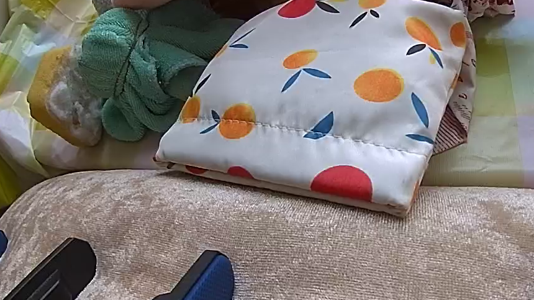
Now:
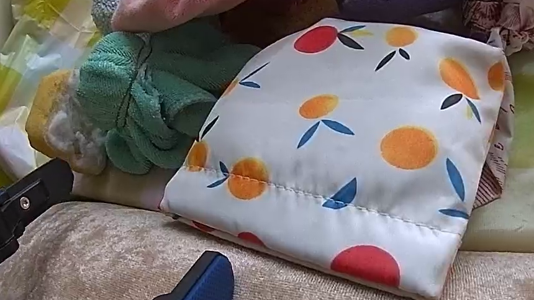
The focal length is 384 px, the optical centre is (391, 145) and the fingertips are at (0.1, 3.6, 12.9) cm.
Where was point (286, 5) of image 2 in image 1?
out of view
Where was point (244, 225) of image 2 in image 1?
[233, 161]
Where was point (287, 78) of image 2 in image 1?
[272, 38]
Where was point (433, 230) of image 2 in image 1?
[401, 151]
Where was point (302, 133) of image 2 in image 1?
[285, 80]
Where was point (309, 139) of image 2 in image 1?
[292, 84]
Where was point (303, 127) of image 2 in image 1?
[286, 75]
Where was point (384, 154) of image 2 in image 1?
[357, 92]
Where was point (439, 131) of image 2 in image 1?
[405, 72]
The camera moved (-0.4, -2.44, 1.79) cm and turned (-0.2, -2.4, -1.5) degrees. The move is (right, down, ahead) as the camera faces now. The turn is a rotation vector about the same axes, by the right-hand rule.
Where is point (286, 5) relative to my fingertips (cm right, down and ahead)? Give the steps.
In image 1: out of view, so can't triangulate
Depth ≈ 20.5 cm
Right of the camera ≈ -6.1 cm
Down from the camera ≈ -8.1 cm
From the fingertips = (right, down, depth) - fingertips = (-6.1, -8.1, 20.5) - (0.1, 3.6, 12.9) = (-6.2, -11.7, 7.6) cm
Between the fingers? no
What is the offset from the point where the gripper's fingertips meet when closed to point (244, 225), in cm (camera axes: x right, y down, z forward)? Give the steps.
In image 1: (233, 161)
Lens distortion: too large to triangulate
Depth ≈ 12.3 cm
Right of the camera ≈ -5.1 cm
Down from the camera ≈ 2.7 cm
From the fingertips = (right, down, depth) - fingertips = (-5.1, 2.7, 12.3) - (0.1, 3.6, 12.9) = (-5.2, -0.9, -0.6) cm
Between the fingers? no
